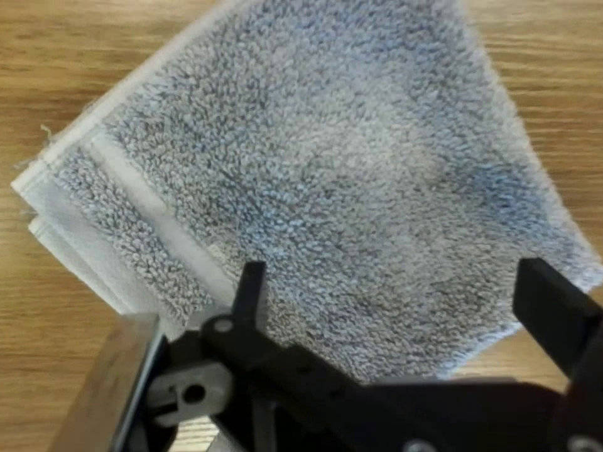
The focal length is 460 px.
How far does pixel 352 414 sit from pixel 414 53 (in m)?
0.134

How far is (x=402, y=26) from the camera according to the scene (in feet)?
0.538

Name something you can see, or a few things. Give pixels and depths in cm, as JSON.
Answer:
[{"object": "towel", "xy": [341, 175], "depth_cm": 17.7}]

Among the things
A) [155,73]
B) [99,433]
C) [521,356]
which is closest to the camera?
[99,433]

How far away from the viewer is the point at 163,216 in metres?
0.173

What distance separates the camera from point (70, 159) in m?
0.164

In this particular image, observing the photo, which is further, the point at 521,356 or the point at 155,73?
the point at 521,356

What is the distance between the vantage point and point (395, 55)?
0.167m

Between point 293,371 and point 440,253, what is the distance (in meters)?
0.115

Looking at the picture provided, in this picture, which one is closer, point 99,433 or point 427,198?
point 99,433

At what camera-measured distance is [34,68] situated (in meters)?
0.170

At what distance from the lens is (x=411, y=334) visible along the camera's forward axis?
0.640 feet

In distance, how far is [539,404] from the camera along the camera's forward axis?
0.085 metres

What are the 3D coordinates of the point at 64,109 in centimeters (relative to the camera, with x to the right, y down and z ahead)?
(-8.7, -4.3, 17.3)

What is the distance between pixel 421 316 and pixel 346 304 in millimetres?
33

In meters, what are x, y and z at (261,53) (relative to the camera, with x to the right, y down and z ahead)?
(-0.014, -0.061, 0.163)

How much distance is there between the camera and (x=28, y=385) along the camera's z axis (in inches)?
8.10

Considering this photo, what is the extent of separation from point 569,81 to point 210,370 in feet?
0.564
